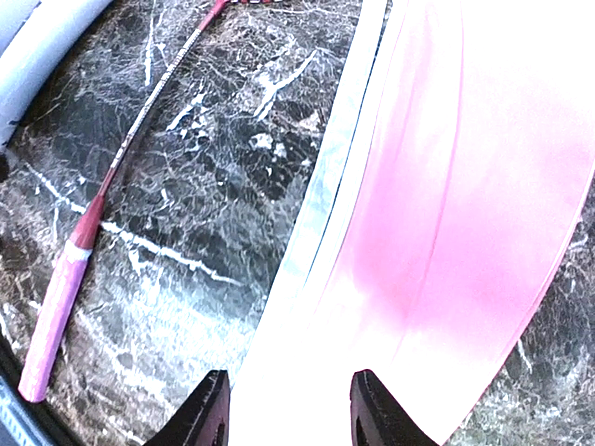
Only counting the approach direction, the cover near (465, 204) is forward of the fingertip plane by 0.102 m.
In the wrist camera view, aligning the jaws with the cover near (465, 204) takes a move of 0.108 m right and 0.022 m up.
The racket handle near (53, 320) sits 0.231 m from the gripper's fingertips.
